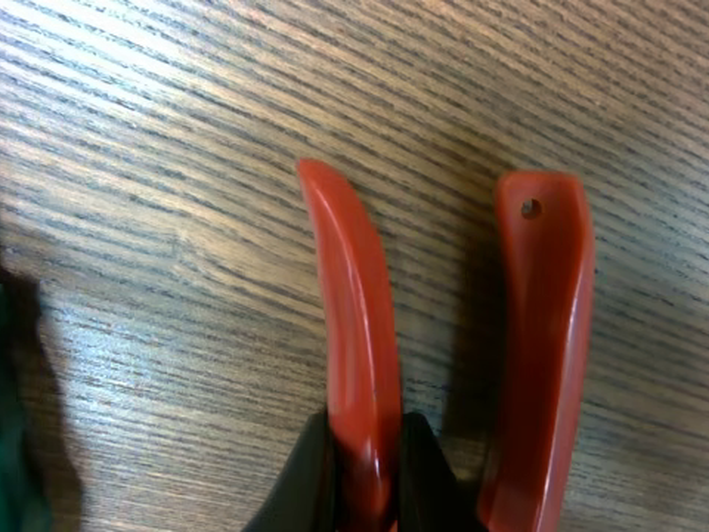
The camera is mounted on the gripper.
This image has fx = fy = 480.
does the spot at pixel (551, 76) exceed 0.04 metres in distance from the camera
Answer: Yes.
does the spot at pixel (699, 272) exceed 0.2 metres in distance from the camera
Answer: No.
does the spot at pixel (502, 74) exceed 0.05 metres in distance from the camera
Answer: Yes.
does the spot at pixel (27, 157) exceed 0.16 metres in distance from the camera
Answer: No.
does the spot at pixel (49, 31) exceed 0.17 metres in distance from the camera
Answer: No.
does the spot at pixel (612, 374) exceed 0.07 metres in distance from the camera
Answer: Yes.
What's the camera depth reading for the spot at pixel (492, 296)?
Answer: As far as I can tell, the spot at pixel (492, 296) is 0.09 metres from the camera.
